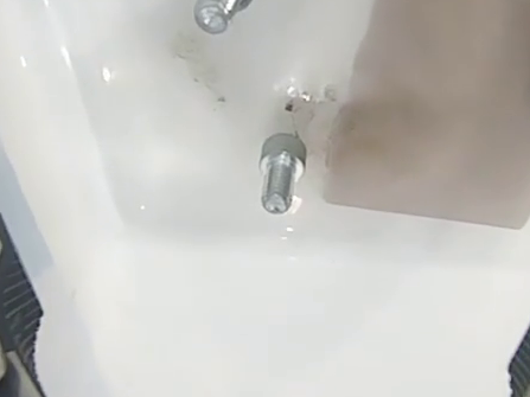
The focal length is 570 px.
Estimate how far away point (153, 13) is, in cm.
12.8
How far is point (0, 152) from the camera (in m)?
0.16
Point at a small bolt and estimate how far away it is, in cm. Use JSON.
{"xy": [282, 157], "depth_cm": 15.0}
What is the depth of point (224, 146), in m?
0.16
